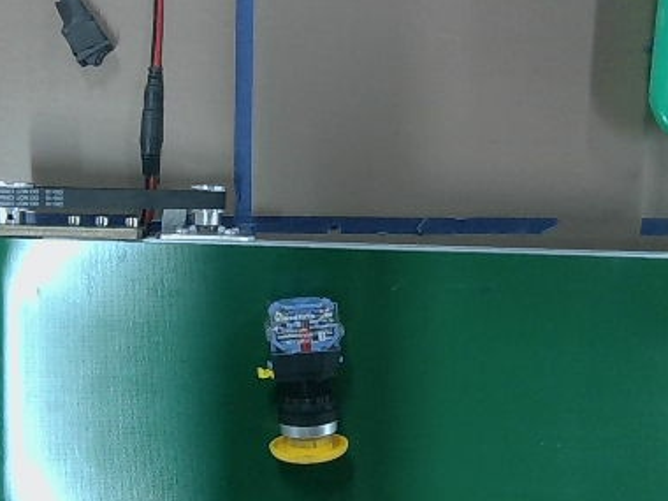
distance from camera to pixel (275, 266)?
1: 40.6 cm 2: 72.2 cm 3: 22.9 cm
1
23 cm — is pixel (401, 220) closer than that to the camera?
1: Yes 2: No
2
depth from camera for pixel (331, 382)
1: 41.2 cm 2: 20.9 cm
1
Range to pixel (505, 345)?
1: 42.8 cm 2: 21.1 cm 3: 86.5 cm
1
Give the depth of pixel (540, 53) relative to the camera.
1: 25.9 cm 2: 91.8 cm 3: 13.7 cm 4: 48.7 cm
4
